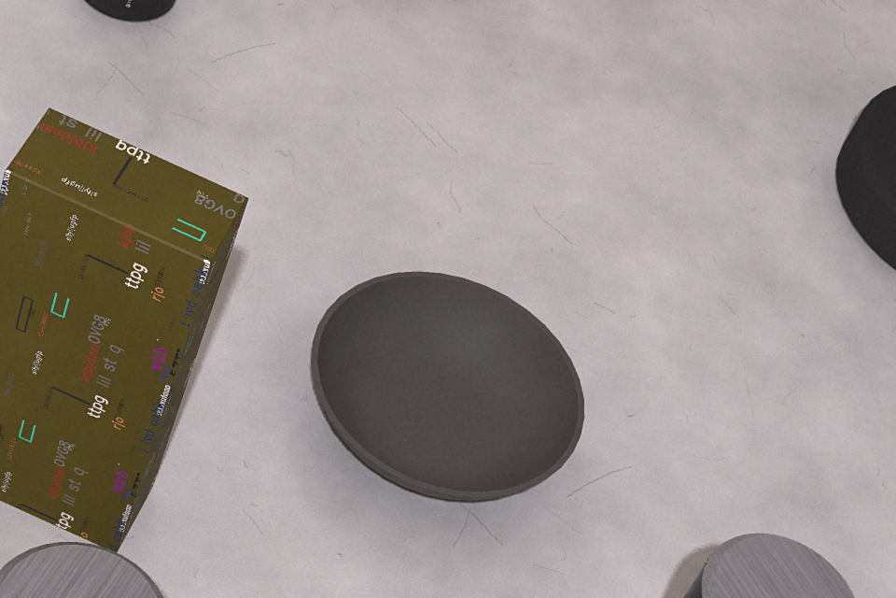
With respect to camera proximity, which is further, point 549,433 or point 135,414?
point 549,433

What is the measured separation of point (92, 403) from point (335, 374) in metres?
0.165

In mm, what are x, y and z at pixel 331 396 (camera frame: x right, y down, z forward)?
(-52, 43, 1073)

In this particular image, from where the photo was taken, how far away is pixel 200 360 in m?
1.087

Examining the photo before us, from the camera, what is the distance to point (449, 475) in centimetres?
108.0

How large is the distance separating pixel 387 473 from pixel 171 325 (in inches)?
6.63

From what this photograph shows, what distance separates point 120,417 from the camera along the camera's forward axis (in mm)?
946

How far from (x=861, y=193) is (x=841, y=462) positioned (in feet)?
0.549

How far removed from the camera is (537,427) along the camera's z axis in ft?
3.611

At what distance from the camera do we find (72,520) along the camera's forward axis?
1000 mm

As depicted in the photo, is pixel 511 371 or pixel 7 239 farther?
pixel 511 371

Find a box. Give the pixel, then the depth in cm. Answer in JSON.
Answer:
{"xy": [100, 319], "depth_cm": 91.1}

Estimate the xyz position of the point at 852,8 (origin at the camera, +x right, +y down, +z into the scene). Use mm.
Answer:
(234, -167, 1395)

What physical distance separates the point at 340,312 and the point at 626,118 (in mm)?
256

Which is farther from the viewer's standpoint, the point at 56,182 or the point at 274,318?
the point at 274,318

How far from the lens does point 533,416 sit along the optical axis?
1105 mm

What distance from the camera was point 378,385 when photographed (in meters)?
1.102

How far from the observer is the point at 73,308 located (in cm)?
91.2
